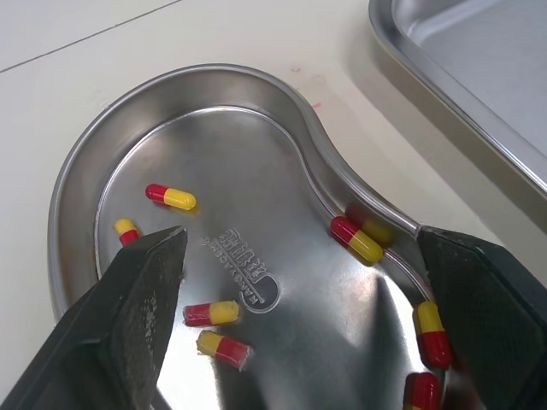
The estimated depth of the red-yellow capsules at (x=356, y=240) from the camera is 12.3 cm.
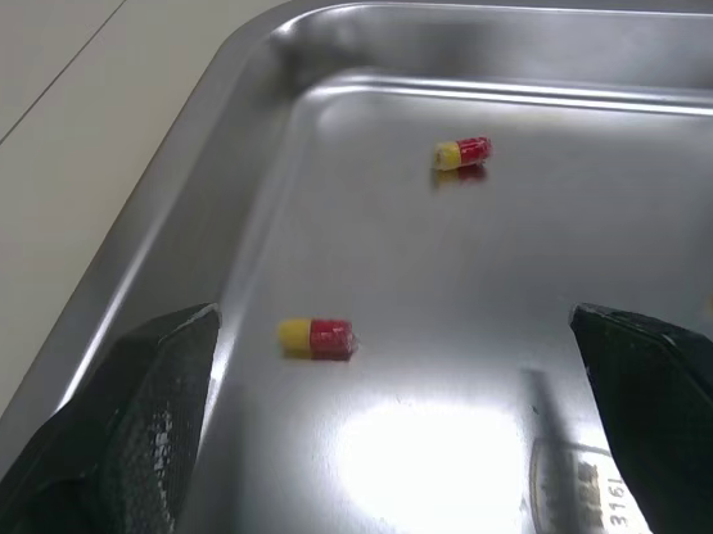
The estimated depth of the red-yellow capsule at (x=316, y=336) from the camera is 12.2 cm.
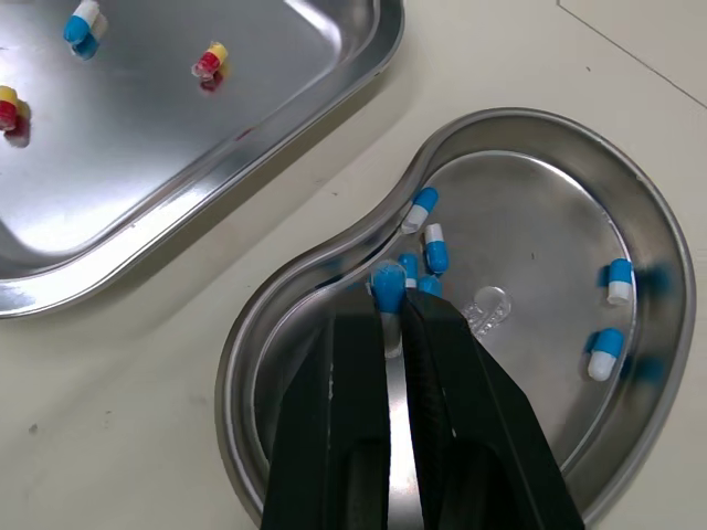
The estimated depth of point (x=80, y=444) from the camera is 13.7 cm.
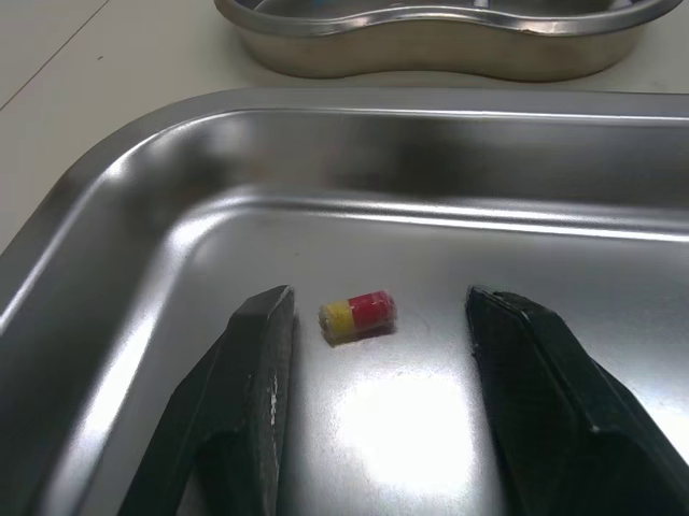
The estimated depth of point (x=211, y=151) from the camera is 12.6 cm.
